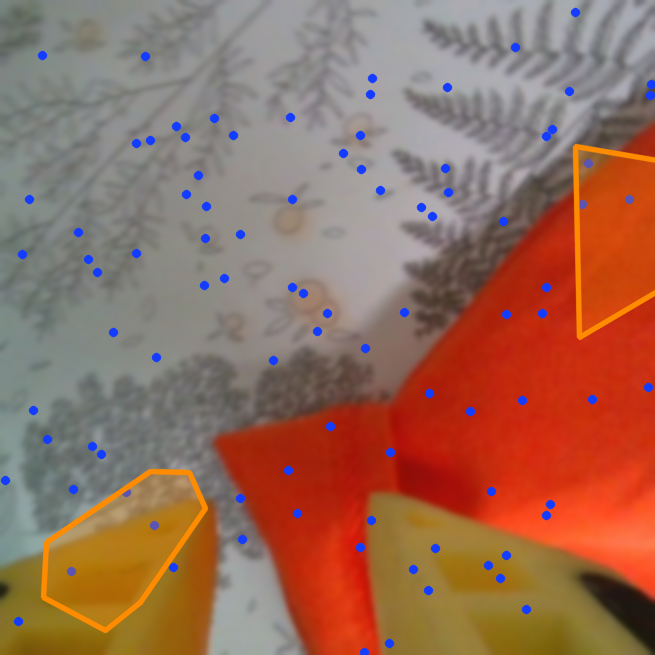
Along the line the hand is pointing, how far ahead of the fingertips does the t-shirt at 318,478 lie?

Around 3.1 centimeters.

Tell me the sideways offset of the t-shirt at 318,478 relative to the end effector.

Right: 0.7 centimeters.

